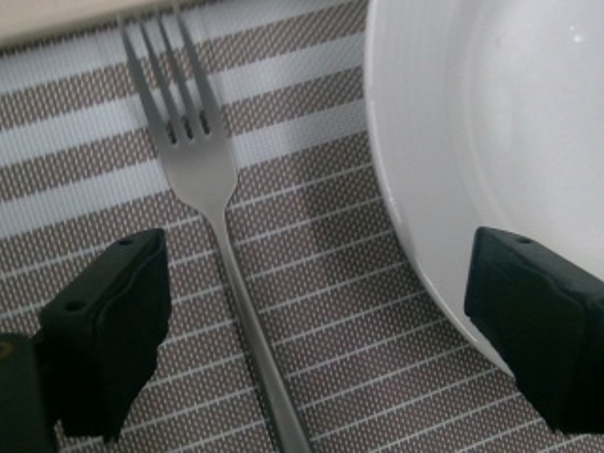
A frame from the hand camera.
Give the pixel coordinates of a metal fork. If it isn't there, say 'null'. (206, 170)
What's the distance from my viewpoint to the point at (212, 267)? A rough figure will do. 141 millimetres.
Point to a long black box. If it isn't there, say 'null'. null
